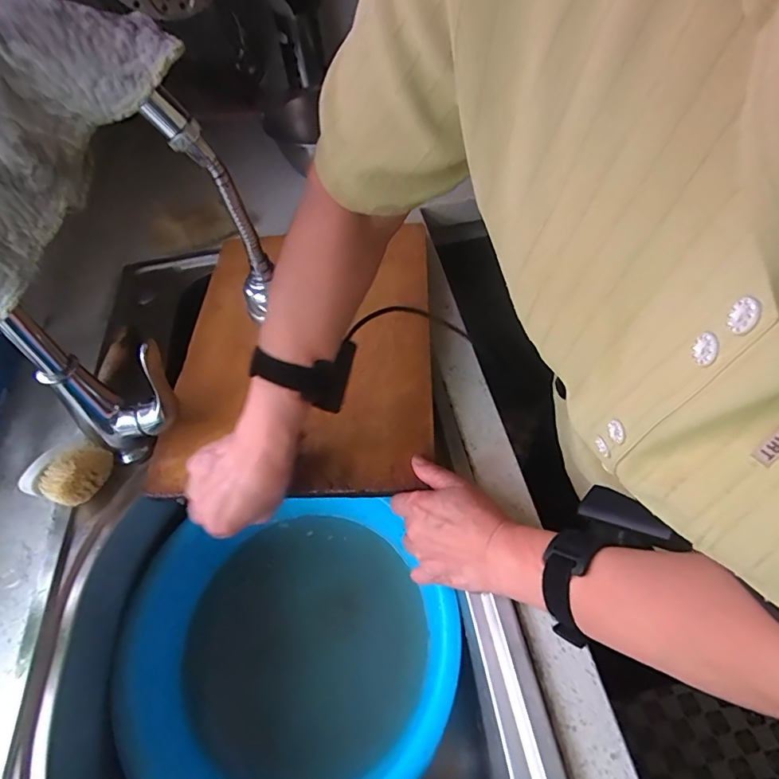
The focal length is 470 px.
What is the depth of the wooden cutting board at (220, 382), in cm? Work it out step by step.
Edges: (151, 455), (433, 453)
Real size across the view ≈ 33.1 cm
Size in the image = √((433 - 151)² + (455 - 453)²) = 282 px
Distance = focal length × real size / size in the image = 470 × 33.1 / 282 = 55.2 cm
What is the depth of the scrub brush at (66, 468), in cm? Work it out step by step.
Edges: (22, 474), (111, 473)
Real size across the view ≈ 9.0 cm
Size in the image = √((111 - 22)² + (474 - 473)²) = 89 px
Distance = focal length × real size / size in the image = 470 × 9.0 / 89 = 47.5 cm
